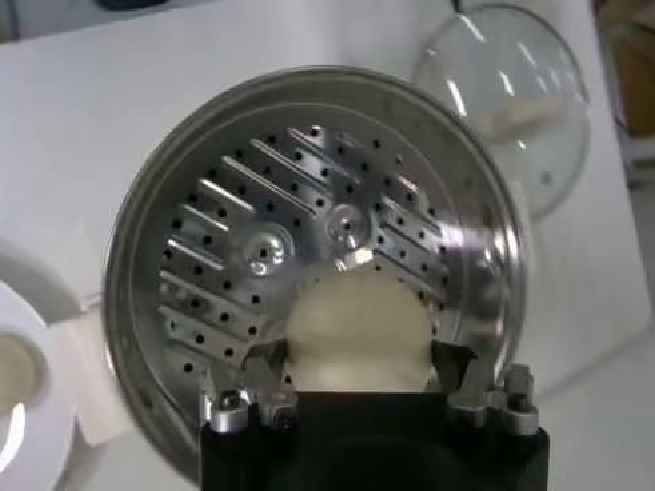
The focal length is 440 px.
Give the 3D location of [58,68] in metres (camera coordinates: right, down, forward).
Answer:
(-0.257, -0.168, 0.420)

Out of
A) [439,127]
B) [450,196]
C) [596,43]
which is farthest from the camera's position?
[596,43]

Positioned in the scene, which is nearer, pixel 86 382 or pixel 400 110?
pixel 86 382

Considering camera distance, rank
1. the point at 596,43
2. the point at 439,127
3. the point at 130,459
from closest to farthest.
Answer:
the point at 439,127
the point at 130,459
the point at 596,43

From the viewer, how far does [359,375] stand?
0.224 meters

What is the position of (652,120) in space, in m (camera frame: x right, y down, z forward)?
(1.010, -0.387, 1.320)

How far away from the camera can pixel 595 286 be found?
2.070 ft

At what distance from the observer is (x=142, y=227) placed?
287 mm

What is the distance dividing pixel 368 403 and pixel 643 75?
1.593 metres

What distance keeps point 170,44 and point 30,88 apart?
5.37 inches

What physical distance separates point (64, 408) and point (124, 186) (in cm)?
21.9

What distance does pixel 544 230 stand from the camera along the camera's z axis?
23.44 inches

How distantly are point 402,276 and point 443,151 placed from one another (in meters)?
0.110

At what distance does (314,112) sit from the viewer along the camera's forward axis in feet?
1.113

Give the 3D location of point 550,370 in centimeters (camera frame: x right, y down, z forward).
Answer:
(32.0, 17.9, 61.6)

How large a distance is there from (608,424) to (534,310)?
16.3cm

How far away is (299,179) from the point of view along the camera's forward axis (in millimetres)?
344

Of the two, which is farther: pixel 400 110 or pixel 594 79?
pixel 594 79

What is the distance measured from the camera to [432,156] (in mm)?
361

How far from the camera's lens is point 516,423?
0.143 meters

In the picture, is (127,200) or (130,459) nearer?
(127,200)

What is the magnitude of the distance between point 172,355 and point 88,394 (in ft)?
0.200

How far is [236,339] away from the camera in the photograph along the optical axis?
13.22 inches
